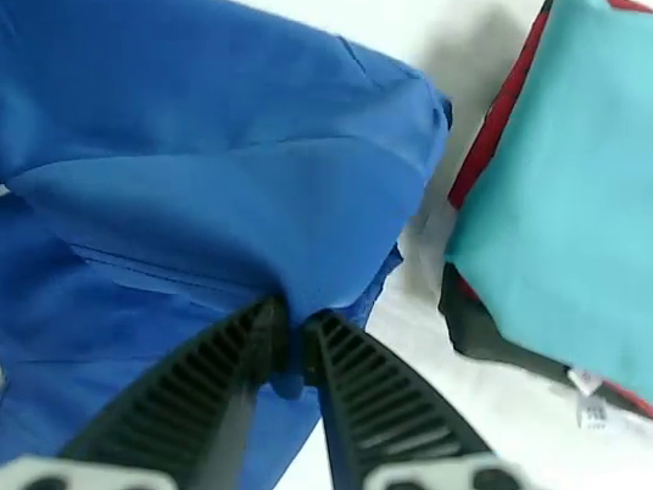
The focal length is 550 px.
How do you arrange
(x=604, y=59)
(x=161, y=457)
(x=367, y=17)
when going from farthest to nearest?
(x=367, y=17), (x=604, y=59), (x=161, y=457)

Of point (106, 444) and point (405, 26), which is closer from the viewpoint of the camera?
point (106, 444)

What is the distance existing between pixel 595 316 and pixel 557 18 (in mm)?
110

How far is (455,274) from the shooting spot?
8.70 inches

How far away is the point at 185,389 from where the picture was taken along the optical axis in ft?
0.319

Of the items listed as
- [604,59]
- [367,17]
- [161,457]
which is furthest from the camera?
[367,17]

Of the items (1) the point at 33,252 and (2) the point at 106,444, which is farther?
(1) the point at 33,252

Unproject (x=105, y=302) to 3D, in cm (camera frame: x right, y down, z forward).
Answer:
(-8.9, 2.3, 22.2)

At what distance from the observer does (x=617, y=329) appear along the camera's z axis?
200 mm

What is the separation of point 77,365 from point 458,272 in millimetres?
155

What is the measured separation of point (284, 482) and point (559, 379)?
0.410ft

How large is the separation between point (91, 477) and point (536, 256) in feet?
0.535

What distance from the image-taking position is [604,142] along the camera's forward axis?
0.196m

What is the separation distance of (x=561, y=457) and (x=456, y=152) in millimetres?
152

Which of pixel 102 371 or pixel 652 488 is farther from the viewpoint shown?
pixel 652 488

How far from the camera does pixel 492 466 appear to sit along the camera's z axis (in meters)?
0.079

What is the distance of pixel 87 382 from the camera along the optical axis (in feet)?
0.732

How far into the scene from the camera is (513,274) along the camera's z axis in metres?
0.196

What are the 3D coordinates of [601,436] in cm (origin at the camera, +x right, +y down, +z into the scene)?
(13.2, 9.2, 26.8)

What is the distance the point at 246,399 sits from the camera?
11.0 cm

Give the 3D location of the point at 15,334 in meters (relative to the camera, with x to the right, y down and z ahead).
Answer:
(-0.123, 0.035, 0.217)

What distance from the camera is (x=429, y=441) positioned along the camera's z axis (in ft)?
0.282

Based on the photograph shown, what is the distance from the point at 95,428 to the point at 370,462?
4.3 centimetres
